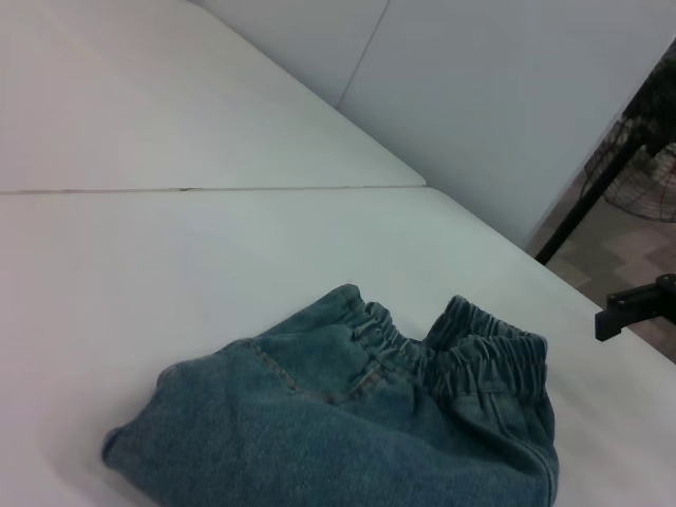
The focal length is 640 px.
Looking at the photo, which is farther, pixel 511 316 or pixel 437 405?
pixel 511 316

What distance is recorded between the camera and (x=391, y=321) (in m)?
0.492

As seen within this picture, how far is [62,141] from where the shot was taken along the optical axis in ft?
1.753

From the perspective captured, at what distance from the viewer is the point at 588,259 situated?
3.190m

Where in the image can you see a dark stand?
(592, 190)

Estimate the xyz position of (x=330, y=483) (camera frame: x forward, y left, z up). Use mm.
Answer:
(319, 0, -112)

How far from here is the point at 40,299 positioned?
37.0cm

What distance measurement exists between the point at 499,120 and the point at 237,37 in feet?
1.613

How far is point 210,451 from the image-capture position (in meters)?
0.312

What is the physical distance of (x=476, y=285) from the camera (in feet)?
2.251

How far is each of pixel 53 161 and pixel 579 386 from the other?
491 millimetres

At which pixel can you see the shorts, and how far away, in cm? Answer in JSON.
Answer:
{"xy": [349, 423], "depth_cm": 35.4}

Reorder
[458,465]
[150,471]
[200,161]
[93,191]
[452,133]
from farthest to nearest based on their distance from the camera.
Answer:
1. [452,133]
2. [200,161]
3. [93,191]
4. [458,465]
5. [150,471]

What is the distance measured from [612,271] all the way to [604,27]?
2.620 m

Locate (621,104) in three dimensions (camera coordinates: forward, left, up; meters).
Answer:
(0.823, -0.368, 0.194)

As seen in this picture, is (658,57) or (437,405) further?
(658,57)

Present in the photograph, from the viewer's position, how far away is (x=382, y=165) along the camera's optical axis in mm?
897

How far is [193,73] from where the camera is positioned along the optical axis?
845 millimetres

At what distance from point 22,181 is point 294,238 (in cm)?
22.5
